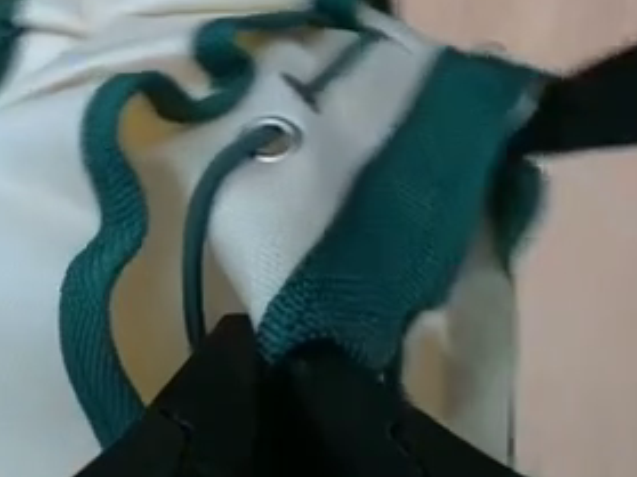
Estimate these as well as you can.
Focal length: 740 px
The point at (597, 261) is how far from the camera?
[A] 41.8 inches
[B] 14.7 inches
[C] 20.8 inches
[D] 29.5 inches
[B]

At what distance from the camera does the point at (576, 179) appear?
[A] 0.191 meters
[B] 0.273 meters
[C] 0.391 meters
[C]

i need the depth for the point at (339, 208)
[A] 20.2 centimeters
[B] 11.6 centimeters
[B]

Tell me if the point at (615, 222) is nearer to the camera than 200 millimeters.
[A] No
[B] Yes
[A]

